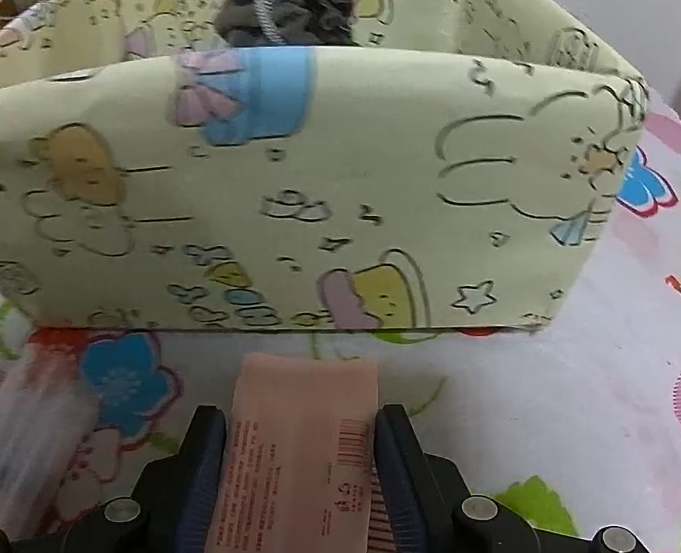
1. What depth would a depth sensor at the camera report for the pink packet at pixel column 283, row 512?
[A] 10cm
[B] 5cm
A
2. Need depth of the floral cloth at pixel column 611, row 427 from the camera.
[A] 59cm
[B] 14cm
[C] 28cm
B
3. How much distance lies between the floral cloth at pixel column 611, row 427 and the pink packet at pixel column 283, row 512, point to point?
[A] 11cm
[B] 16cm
A
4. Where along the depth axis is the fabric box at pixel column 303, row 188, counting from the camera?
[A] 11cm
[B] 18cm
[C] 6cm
A
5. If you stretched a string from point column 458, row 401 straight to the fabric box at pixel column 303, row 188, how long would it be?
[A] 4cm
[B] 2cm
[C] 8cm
C
